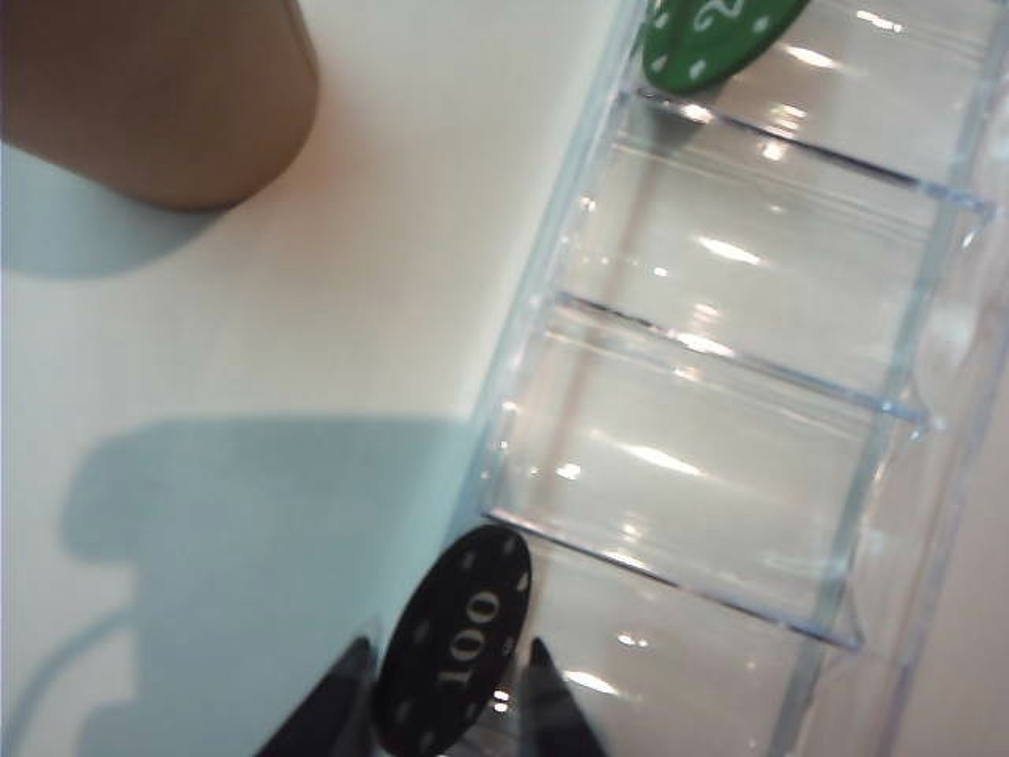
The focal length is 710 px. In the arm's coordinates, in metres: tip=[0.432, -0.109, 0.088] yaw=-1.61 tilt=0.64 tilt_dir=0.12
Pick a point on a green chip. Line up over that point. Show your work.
Green chip: pixel (699, 40)
Where the gripper would land: (477, 629)
Error right in the image ≈ 0.036 m
Error up in the image ≈ 0.102 m
Image right, in the arm's axes = (cos(yaw), sin(yaw)) = (cos(-1.61), sin(-1.61)) = (-0.039, -0.999)
Image up, in the arm's axes = (-sin(yaw), cos(yaw)) = (0.999, -0.039)
Move = error right * image right + error up * image up = 0.036 * (-0.039, -0.999) + 0.102 * (0.999, -0.039) = (0.100, -0.040) m
Goal = tip + move = (0.432, -0.109) + (0.100, -0.040) = (0.532, -0.149) m
Distance to move = sqrt(0.100^2 + (-0.040)^2) = 0.108 m
Lined up before moving (within 0.02 m)? 0.108 >= 0.02, so no
